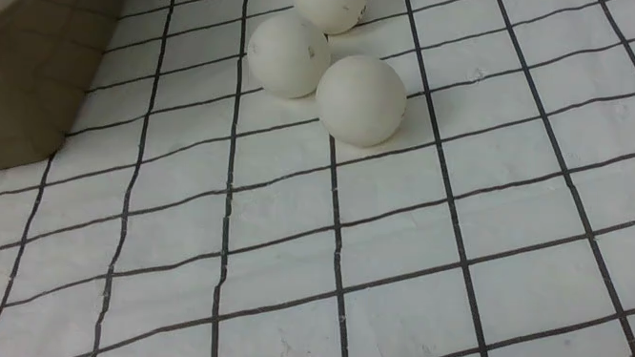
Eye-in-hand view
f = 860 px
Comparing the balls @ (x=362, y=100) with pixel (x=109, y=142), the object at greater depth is pixel (x=109, y=142).
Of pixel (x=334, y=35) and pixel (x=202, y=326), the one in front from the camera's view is pixel (x=202, y=326).
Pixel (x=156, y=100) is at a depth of 48.0 centimetres.
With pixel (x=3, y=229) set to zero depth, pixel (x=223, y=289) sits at -7.5 centimetres.
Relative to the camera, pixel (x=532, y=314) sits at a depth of 29.8 centimetres.
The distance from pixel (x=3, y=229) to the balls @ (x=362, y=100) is 18.3 centimetres.
